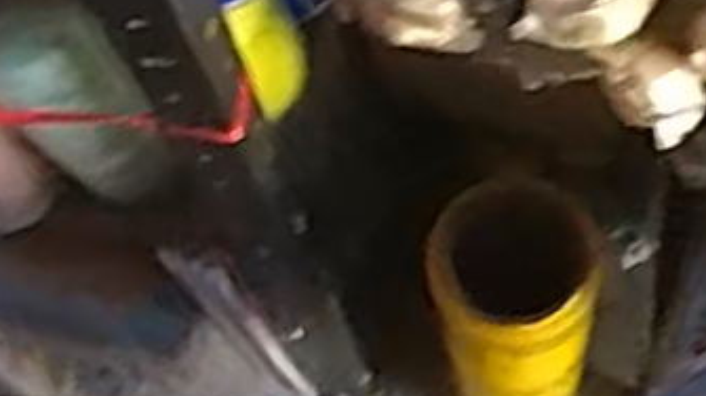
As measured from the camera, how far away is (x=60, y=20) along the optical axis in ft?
1.96

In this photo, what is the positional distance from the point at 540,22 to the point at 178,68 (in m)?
0.16

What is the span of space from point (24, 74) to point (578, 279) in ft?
1.15

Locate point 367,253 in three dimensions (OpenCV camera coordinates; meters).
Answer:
(0.012, 0.043, 1.072)

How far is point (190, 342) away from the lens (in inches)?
33.56

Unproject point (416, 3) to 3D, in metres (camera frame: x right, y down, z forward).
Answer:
(0.021, -0.063, 0.451)

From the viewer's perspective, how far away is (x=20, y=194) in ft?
2.31

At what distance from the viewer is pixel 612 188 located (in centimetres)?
99.8

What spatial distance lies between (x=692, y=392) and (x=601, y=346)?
480mm

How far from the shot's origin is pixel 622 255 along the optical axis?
1122 mm

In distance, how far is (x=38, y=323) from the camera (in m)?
0.85

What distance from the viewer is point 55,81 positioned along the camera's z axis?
1.941 ft

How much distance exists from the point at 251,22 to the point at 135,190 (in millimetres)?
107

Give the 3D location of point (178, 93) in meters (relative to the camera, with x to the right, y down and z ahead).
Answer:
(-0.069, -0.041, 0.555)

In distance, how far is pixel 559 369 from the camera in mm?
909

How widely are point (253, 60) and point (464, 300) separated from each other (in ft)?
0.70

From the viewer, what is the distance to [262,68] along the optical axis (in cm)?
69.6
